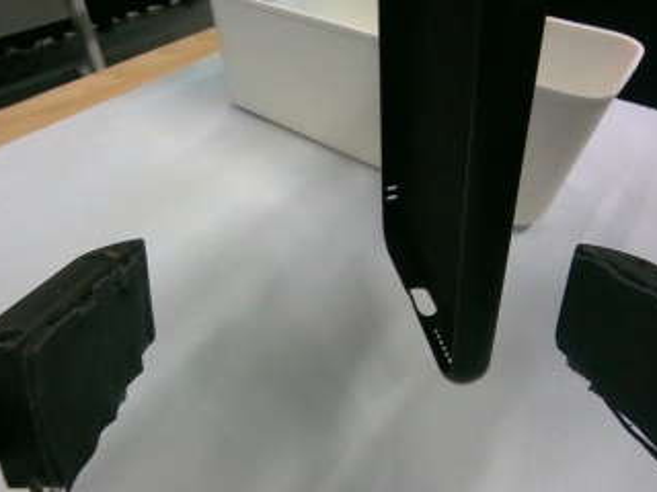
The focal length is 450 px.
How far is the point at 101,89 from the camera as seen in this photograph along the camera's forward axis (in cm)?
43.1

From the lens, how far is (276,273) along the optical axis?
251 millimetres

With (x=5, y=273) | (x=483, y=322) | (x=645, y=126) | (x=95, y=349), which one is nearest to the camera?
(x=95, y=349)

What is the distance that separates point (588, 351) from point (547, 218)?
230 mm

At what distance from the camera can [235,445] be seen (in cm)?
18.5

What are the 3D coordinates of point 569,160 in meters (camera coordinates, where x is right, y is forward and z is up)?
(0.131, 0.245, 0.046)

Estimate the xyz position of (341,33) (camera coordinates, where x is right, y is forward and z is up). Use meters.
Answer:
(0.008, 0.265, 0.127)

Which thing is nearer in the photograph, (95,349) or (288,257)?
(95,349)

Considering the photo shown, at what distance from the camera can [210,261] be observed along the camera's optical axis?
255 mm

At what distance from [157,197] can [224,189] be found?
4.5cm

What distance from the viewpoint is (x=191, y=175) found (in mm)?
310

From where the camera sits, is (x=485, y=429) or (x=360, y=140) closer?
(x=485, y=429)

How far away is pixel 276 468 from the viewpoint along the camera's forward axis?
0.180 meters

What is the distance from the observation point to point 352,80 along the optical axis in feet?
0.924

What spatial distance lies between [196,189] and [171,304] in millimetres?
96

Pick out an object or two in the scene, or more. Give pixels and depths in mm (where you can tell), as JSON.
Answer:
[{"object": "white bin", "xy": [311, 70], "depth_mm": 297}, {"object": "case", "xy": [454, 185]}]

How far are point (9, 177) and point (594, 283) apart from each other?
13.85 inches

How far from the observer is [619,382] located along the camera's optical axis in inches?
3.13
